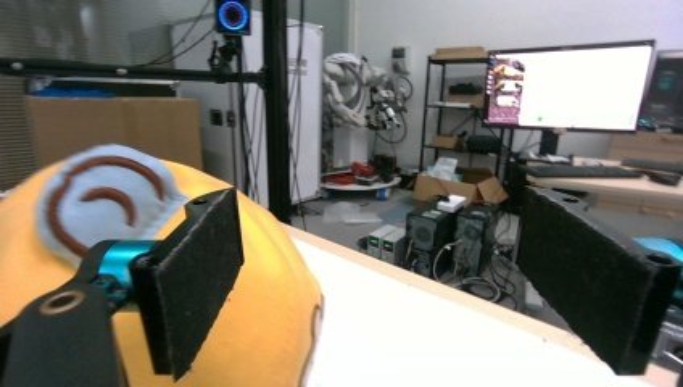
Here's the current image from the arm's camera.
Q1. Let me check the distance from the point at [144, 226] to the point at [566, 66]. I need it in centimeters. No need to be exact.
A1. Close to 188 cm.

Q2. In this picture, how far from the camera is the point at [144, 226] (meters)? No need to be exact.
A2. Estimated at 0.12 m.

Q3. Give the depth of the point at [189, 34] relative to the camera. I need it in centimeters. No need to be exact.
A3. That's 238 cm.

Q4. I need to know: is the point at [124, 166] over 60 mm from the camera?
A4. yep

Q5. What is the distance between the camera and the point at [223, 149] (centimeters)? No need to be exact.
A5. It's roughly 235 cm from the lens.

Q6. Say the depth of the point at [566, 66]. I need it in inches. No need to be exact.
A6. It's about 61 in away.

